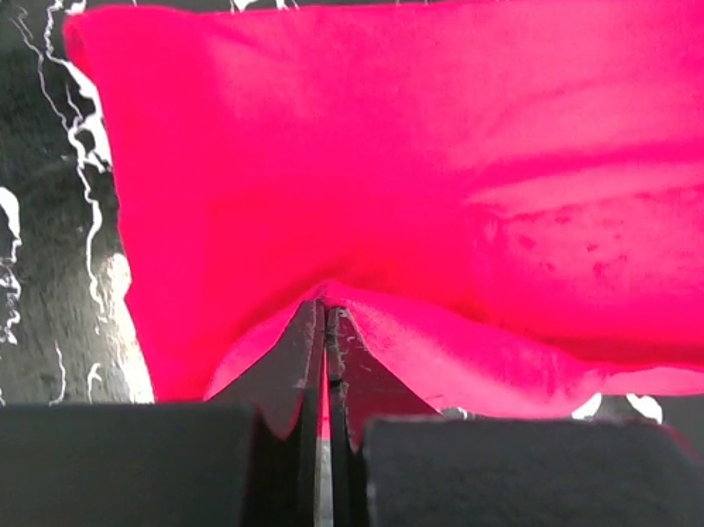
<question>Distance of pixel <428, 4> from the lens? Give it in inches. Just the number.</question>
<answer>12.0</answer>
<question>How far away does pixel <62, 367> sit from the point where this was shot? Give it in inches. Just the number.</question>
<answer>11.9</answer>
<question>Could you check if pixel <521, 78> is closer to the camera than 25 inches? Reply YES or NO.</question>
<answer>YES</answer>
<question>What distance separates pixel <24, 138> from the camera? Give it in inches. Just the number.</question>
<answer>11.1</answer>
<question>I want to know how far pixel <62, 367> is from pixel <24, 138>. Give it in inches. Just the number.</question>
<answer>5.0</answer>
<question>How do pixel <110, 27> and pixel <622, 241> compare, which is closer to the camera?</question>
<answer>pixel <110, 27></answer>
